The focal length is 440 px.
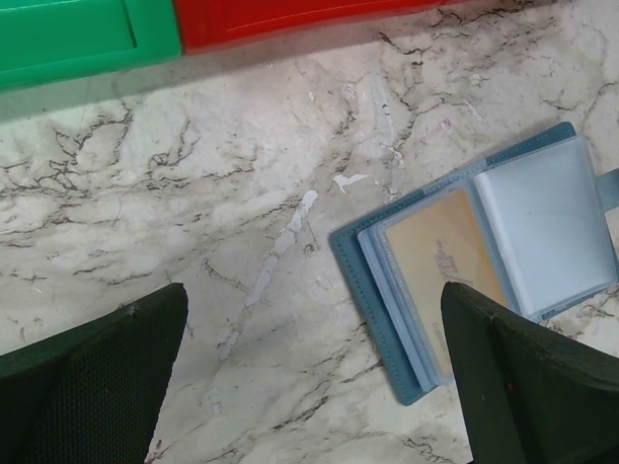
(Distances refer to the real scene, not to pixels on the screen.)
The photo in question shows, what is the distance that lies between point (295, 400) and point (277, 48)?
0.170 metres

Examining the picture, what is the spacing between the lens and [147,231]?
194 mm

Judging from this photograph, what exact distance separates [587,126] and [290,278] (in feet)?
0.703

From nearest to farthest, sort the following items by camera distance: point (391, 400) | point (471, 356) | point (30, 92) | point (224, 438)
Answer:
1. point (471, 356)
2. point (30, 92)
3. point (224, 438)
4. point (391, 400)

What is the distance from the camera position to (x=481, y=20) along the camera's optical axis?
9.58 inches

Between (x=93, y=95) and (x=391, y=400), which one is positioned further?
(x=391, y=400)

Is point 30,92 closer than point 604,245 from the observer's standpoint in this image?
Yes

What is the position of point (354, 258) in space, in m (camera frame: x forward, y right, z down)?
(0.218, 0.022, 0.013)

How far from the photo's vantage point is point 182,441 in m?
0.200

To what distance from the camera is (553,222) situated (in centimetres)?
24.1

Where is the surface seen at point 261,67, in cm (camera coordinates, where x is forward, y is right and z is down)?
(20.7, -2.2, -7.7)

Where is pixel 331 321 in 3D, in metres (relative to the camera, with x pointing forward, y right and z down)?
(0.221, 0.011, 0.045)

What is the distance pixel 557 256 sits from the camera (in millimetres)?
244

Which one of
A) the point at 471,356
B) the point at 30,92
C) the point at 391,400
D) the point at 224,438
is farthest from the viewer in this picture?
the point at 391,400

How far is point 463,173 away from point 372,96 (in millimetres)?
65

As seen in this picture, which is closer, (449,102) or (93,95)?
(93,95)

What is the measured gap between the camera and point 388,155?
0.228 metres

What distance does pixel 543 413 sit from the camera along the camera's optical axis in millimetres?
78

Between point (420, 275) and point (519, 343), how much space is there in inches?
5.27

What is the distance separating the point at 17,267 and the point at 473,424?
0.177 metres

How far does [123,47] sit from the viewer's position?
6.21 inches

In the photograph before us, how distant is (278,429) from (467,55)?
8.77 inches

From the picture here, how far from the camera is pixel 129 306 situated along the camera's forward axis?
0.390ft
